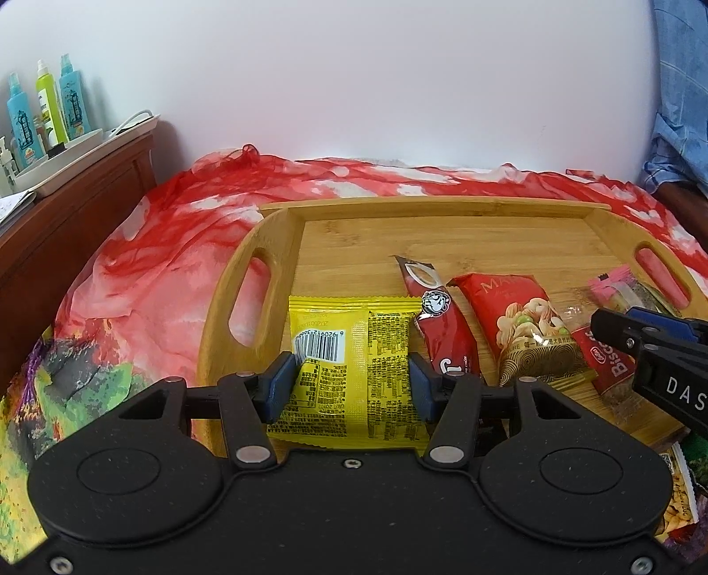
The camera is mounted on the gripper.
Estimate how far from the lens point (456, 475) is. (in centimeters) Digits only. 5.4
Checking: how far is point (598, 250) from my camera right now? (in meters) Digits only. 0.251
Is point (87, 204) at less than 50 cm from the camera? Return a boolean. True
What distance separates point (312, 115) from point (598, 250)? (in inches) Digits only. 18.1
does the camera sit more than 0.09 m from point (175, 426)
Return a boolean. False
